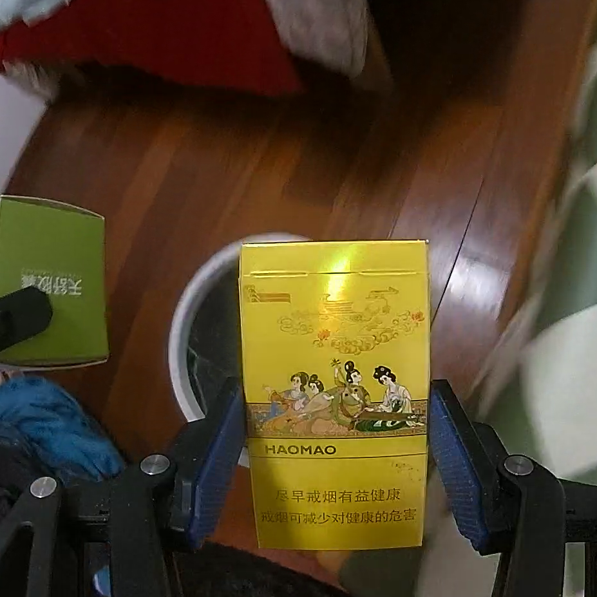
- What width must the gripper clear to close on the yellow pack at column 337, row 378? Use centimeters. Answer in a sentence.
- The estimated width of the yellow pack at column 337, row 378 is 5.3 cm.
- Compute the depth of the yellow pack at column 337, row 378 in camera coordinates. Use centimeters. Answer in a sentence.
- The distance from the camera to the yellow pack at column 337, row 378 is 11.0 cm.
